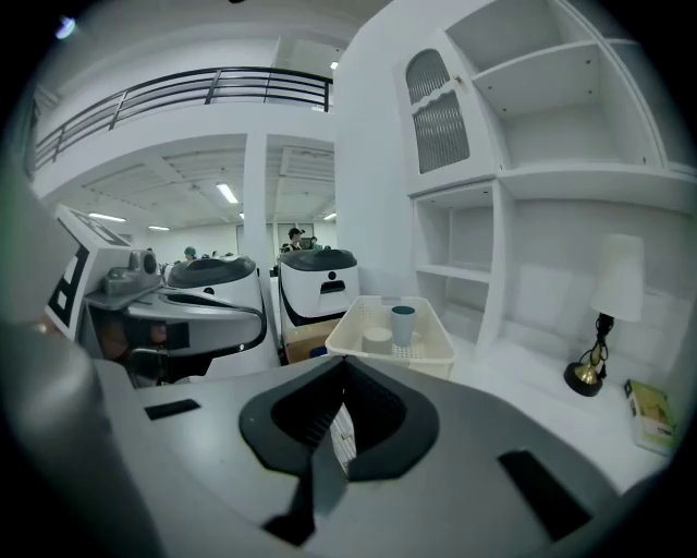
Camera-wise, the spot at (257, 295) or the spot at (284, 172), which is closer?
Answer: The spot at (257, 295)
For the log: distance between the spot at (257, 295) and the spot at (401, 291)?
Answer: 0.87 m
Estimate how far from the lens the spot at (219, 349) is.
Answer: 0.10 m
Can you tell how far the spot at (359, 174) is from the camera?
Answer: 1.27 m
What's the depth of the spot at (401, 291) in this frame?
Answer: 1.01 m
